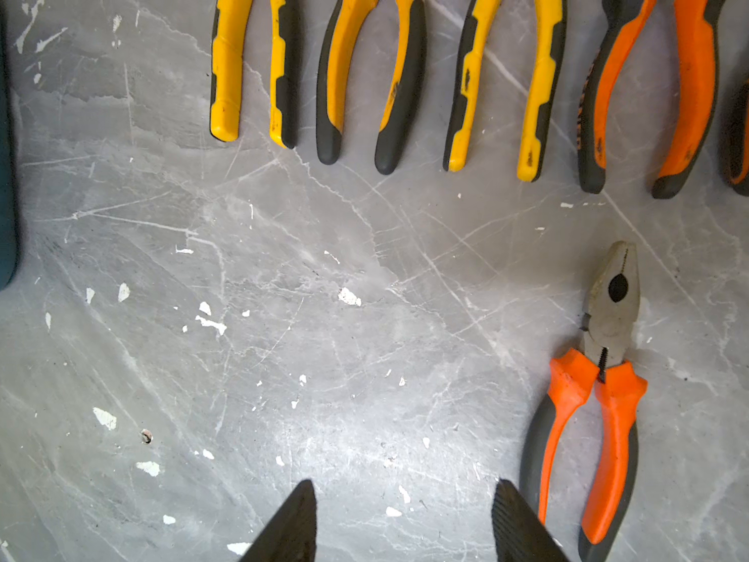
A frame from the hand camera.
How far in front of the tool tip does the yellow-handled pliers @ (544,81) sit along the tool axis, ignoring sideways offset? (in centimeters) Roughly 13.4 cm ahead of the tips.
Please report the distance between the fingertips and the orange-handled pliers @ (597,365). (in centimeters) Something like 13.0 cm.
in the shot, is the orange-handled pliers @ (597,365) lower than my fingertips No.
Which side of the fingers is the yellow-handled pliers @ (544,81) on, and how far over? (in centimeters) It's 7.0 cm right.
